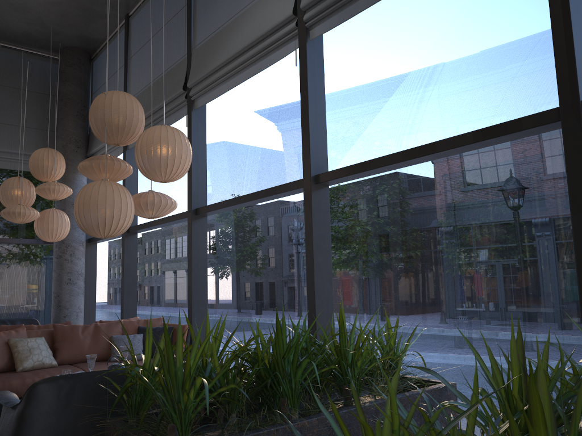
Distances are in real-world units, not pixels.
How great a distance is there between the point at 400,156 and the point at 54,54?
7877 millimetres

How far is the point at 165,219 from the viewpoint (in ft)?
20.9

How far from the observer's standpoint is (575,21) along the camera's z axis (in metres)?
2.63

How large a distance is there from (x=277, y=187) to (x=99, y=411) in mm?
2556

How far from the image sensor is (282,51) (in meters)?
4.59

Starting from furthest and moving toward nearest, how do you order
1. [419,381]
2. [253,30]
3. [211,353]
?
1. [253,30]
2. [419,381]
3. [211,353]

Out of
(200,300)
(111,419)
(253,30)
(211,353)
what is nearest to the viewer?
(111,419)

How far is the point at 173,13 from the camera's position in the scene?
21.3 feet

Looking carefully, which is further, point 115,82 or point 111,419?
point 115,82

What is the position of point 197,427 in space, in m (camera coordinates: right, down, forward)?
(-0.46, 1.04, 2.50)

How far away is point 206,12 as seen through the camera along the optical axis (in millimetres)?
5766

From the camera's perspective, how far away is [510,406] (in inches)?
60.5

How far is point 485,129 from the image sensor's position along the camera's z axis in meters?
2.99

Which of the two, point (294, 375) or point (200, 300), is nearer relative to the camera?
point (294, 375)

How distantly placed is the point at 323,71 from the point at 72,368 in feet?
12.0

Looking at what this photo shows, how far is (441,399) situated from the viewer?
2879 mm

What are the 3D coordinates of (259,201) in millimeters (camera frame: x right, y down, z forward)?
(-307, -163, 4906)

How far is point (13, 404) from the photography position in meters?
2.53

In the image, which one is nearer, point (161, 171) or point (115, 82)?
point (161, 171)

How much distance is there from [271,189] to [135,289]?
364 centimetres

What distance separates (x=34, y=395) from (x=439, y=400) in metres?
2.13

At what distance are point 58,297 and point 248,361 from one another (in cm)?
676

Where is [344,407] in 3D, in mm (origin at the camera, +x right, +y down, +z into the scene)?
(260, 929, 2464)
